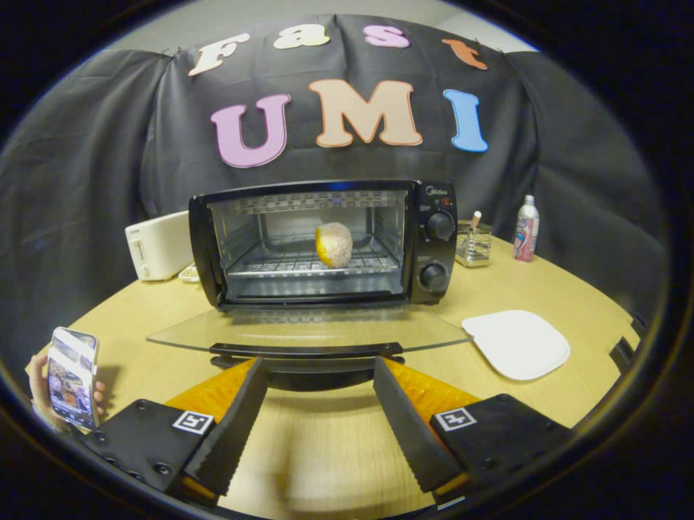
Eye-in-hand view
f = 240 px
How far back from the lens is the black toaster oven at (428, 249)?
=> 29 cm
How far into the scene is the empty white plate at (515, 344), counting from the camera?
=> 23 cm
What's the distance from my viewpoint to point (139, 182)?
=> 64 cm
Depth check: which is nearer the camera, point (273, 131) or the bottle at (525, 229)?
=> The bottle at (525, 229)
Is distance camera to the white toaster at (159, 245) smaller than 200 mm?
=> No
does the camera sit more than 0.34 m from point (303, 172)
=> Yes
